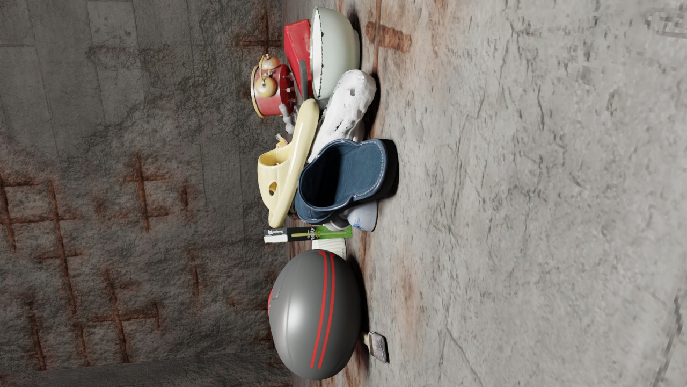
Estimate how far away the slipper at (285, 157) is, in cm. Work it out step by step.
Edge pixels: (312, 99), (270, 226)
True size across the line of sight: about 24.6 cm
Apparent size = sqrt((312 - 270)^2 + (226 - 99)^2) = 134 px
Focal length: about 490 px
Distance from the camera = focal length * true size / apparent size = 490 * 24.6 / 134 = 90.0 cm
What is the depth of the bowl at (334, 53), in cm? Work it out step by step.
Edge pixels: (325, 7), (325, 99)
True size across the line of sight: about 15.7 cm
Apparent size = 99 - 7 = 92 px
Distance from the camera = focal length * true size / apparent size = 490 * 15.7 / 92 = 83.6 cm
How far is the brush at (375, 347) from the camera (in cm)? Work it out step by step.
Edge pixels: (362, 333), (388, 362)
True size across the line of sight: about 6.3 cm
Apparent size = sqrt((388 - 362)^2 + (362 - 333)^2) = 39 px
Distance from the camera = focal length * true size / apparent size = 490 * 6.3 / 39 = 79.2 cm
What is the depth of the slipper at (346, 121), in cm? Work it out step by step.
Edge pixels: (370, 76), (308, 162)
True size across the line of sight: about 17.2 cm
Apparent size = sqrt((370 - 308)^2 + (162 - 76)^2) = 106 px
Distance from the camera = focal length * true size / apparent size = 490 * 17.2 / 106 = 79.5 cm
